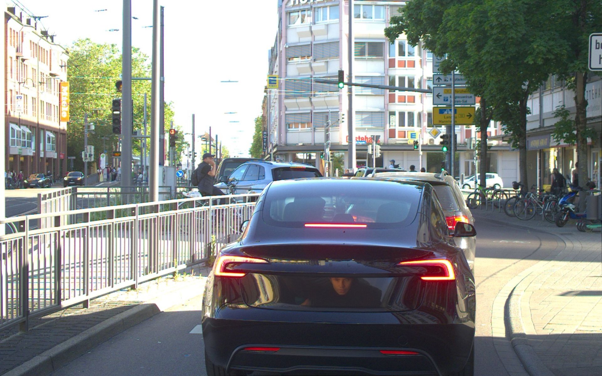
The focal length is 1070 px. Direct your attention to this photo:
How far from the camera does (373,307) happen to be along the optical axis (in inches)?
259

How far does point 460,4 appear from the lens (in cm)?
3464

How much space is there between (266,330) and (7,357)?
2.31m

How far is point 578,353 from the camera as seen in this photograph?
8.82m

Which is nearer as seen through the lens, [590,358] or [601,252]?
[590,358]

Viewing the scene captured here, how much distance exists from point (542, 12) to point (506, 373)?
2670cm

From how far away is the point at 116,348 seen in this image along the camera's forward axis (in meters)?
8.90

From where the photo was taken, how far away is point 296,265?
6.56 meters

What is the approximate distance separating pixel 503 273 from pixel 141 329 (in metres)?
6.99

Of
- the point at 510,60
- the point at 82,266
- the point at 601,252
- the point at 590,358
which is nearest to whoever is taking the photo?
the point at 590,358

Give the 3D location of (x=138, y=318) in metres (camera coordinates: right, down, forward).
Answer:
(-1.50, 1.25, 10.02)

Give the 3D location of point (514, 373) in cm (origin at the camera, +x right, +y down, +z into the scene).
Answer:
(164, 143, 819)

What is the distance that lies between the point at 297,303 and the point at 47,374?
206cm

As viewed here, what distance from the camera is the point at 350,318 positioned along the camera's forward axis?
6.59 meters

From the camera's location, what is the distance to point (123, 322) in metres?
9.68

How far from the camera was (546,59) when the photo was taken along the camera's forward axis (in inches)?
1082

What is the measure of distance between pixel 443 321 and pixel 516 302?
6151mm

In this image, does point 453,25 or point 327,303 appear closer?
point 327,303

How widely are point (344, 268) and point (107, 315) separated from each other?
4102 millimetres

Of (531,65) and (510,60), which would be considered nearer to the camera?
(510,60)

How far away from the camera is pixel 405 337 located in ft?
21.2

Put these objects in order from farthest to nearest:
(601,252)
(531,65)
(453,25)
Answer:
(453,25), (531,65), (601,252)

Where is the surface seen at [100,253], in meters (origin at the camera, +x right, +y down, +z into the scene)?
(-1.93, 0.67, 10.44)
